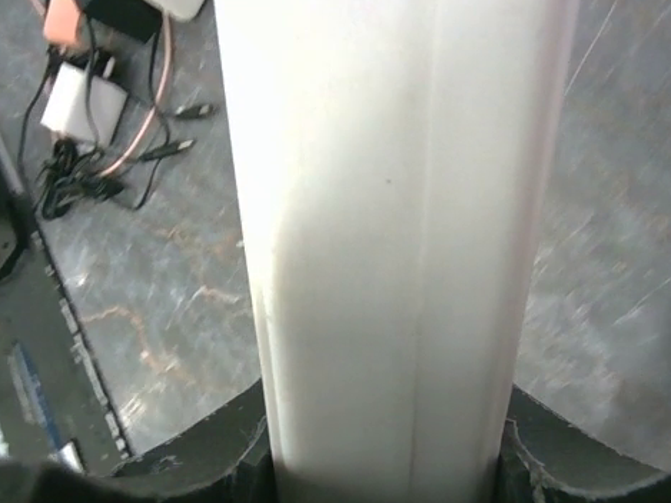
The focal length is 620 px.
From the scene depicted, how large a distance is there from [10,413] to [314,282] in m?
0.498

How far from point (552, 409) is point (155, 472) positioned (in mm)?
214

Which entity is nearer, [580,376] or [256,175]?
[256,175]

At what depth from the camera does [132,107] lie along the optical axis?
0.445 metres

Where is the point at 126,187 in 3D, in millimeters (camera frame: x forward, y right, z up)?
(438, -140, 43)

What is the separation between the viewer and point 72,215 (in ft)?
1.561

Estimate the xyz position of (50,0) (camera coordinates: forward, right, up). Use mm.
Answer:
(479, -205, 182)

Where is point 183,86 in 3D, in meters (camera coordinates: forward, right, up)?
(0.418, -0.097, 0.107)

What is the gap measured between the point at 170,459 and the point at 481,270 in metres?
0.045

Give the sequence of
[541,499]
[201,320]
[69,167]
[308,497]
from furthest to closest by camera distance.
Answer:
[69,167] > [201,320] > [308,497] > [541,499]

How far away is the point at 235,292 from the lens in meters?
0.367

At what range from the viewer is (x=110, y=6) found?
419 millimetres

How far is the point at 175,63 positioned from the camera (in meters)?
0.426

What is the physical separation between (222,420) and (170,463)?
18 mm

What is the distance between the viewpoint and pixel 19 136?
0.536 m

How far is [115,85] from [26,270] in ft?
0.531

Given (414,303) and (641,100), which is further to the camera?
(641,100)

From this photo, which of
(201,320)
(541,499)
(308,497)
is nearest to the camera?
(541,499)

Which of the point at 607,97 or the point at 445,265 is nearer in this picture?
the point at 445,265

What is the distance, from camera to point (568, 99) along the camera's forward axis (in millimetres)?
264

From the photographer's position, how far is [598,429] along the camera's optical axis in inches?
9.34

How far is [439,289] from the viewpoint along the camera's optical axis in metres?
0.064
